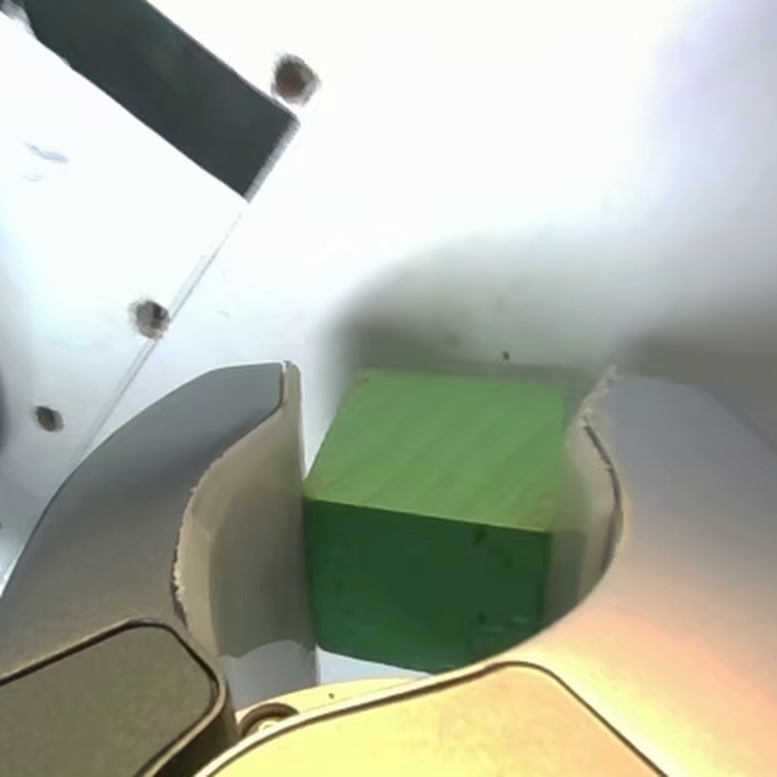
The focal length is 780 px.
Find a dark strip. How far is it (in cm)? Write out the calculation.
Location: (166, 78)
Opposite edges: (108, 94), (167, 18)
Apparent size = sqrt((167 - 108)^2 + (94 - 18)^2) = 96 px
Actual size: about 1.9 cm
Distance = focal length * actual size / apparent size = 780 * 1.9 / 96 = 15.4 cm
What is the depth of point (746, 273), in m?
0.137
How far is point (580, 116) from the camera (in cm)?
13.0
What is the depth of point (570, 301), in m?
0.149
